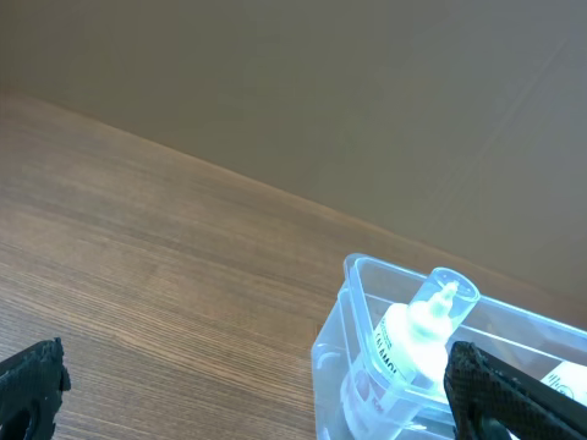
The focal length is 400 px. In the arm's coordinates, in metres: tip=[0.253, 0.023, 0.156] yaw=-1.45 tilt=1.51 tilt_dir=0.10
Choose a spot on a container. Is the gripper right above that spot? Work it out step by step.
Container: at (524, 337)
Spot straight below the gripper: below the image
Offset right in the image ≈ 0.270 m
Offset up in the image ≈ 0.174 m
Image right, in the arm's axes = (cos(yaw), sin(yaw)) = (cos(-1.45), sin(-1.45)) = (0.121, -0.993)
Image up, in the arm's axes = (-sin(yaw), cos(yaw)) = (0.993, 0.121)
Move = offset right × image right + offset up × image up = 0.270 × (0.121, -0.993) + 0.174 × (0.993, 0.121) = (0.205, -0.247) m
Goal = tip + move = (0.253, 0.023) + (0.205, -0.247) = (0.458, -0.224) m
Length of the move = √(0.205² + (-0.247)²) = 0.321 m
Lined up (within 0.02 m)? 0.321 ≥ 0.02, so no
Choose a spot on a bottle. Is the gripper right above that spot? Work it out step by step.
Bottle: at (399, 362)
Spot straight below the gripper: below the image
Offset right in the image ≈ 0.121 m
Offset up in the image ≈ 0.099 m
Image right, in the arm's axes = (cos(yaw), sin(yaw)) = (cos(-1.45), sin(-1.45)) = (0.121, -0.993)
Image up, in the arm's axes = (-sin(yaw), cos(yaw)) = (0.993, 0.121)
Move = offset right × image right + offset up × image up = 0.121 × (0.121, -0.993) + 0.099 × (0.993, 0.121) = (0.113, -0.108) m
Goal = tip + move = (0.253, 0.023) + (0.113, -0.108) = (0.366, -0.085) m
Length of the move = √(0.113² + (-0.108)²) = 0.156 m
Lined up (within 0.02 m)? 0.156 ≥ 0.02, so no
